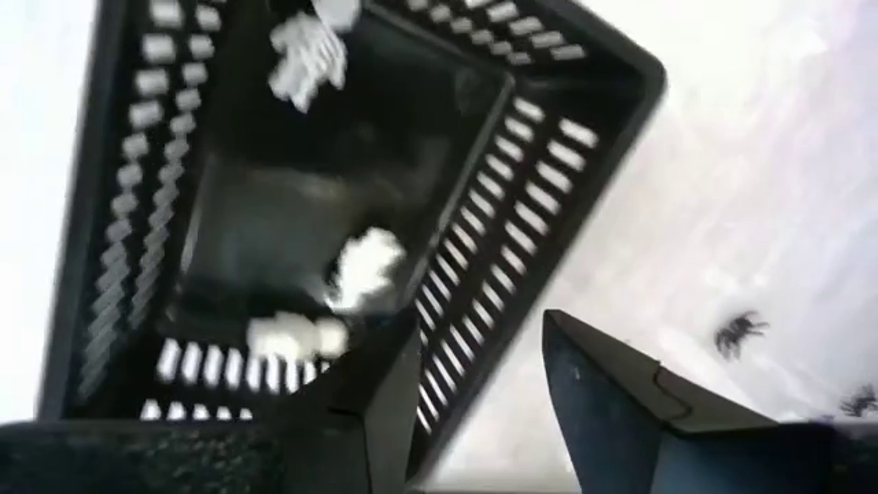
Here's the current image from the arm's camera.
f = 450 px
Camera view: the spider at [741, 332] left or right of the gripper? Right
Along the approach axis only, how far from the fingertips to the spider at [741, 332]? 13.9cm
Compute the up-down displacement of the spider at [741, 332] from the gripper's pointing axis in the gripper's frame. 8.3cm down
